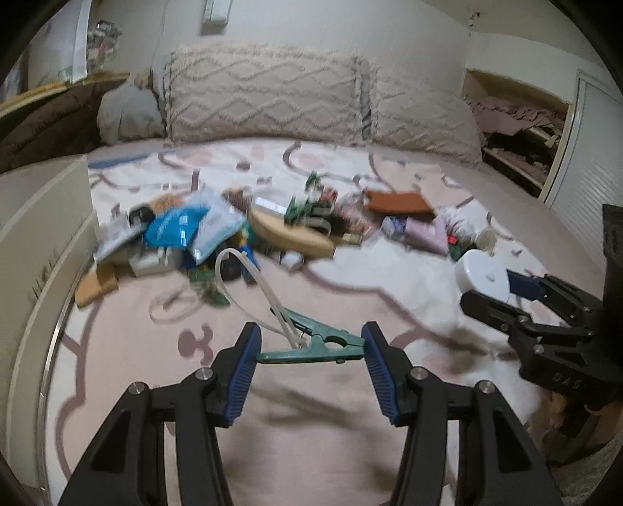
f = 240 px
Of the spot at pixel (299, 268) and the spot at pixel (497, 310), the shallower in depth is the spot at pixel (497, 310).
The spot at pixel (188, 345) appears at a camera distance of fifteen centimetres.
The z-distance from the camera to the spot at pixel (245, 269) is twenty-two centimetres.
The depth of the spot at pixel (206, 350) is fifteen centimetres.
